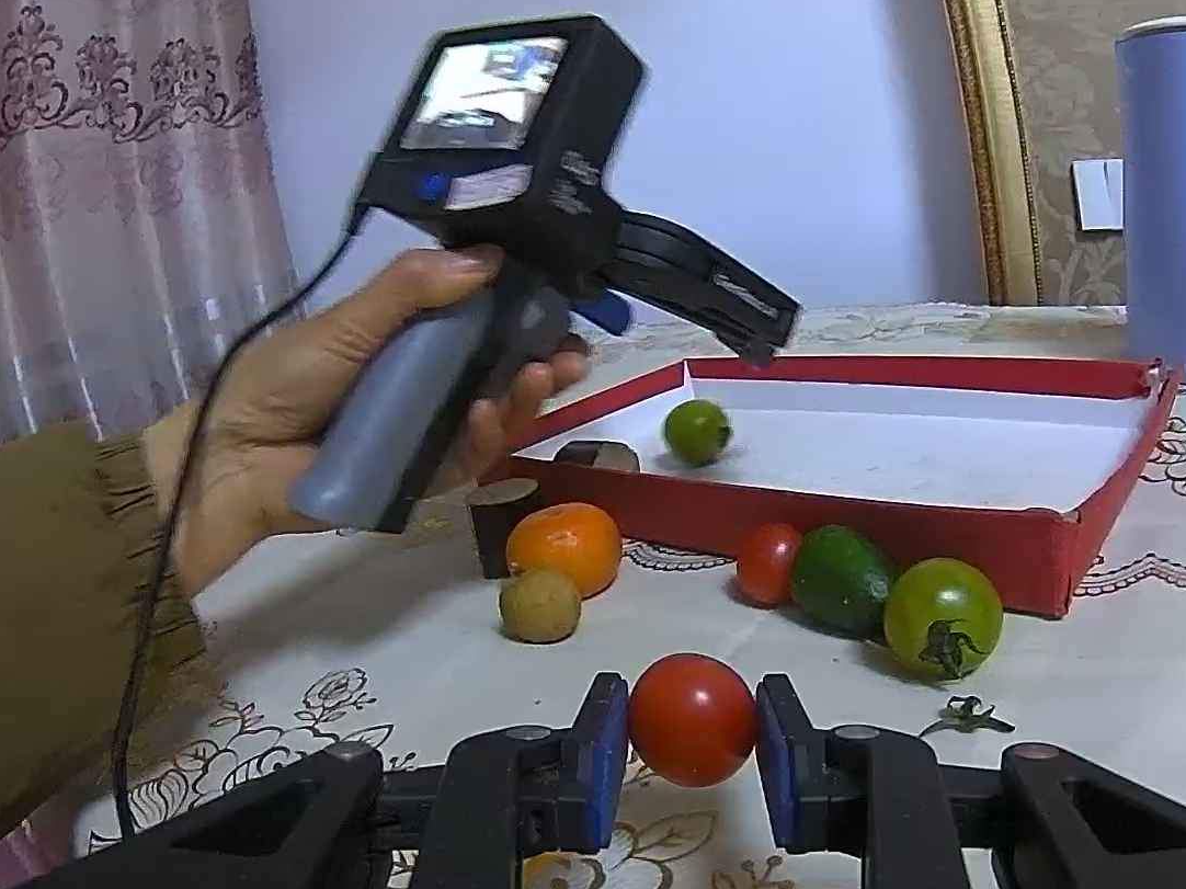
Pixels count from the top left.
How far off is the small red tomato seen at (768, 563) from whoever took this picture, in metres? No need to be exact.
0.28 metres

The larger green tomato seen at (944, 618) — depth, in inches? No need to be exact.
8 inches

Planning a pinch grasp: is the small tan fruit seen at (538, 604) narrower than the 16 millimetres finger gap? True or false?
false

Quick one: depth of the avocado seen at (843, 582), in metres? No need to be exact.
0.25 metres

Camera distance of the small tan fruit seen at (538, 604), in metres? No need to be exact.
0.28 metres

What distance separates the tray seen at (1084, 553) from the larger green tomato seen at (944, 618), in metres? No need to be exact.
0.07 metres

